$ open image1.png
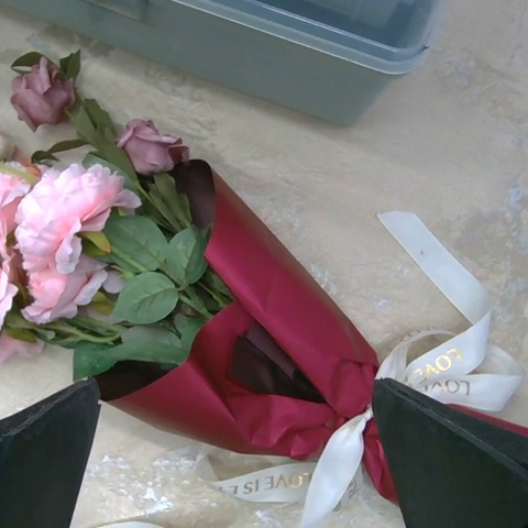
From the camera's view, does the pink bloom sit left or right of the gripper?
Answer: Left.
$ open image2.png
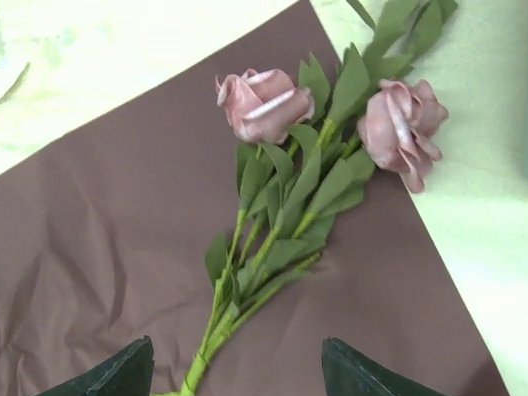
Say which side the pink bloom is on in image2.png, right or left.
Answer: Right.
